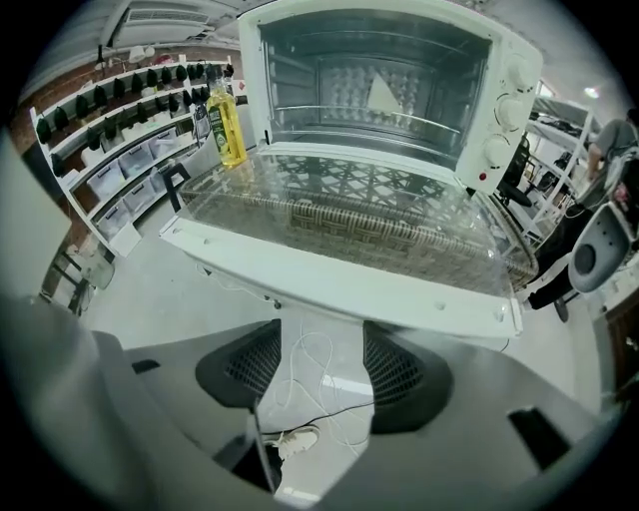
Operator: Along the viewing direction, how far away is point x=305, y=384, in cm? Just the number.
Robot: 50.1
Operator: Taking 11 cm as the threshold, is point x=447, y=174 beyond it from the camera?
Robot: Yes
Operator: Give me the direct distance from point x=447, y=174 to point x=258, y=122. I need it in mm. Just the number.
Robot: 325
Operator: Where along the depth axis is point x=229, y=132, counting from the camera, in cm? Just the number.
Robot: 22.4
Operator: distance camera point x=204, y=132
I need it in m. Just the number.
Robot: 1.177
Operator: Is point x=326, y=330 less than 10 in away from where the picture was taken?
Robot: No
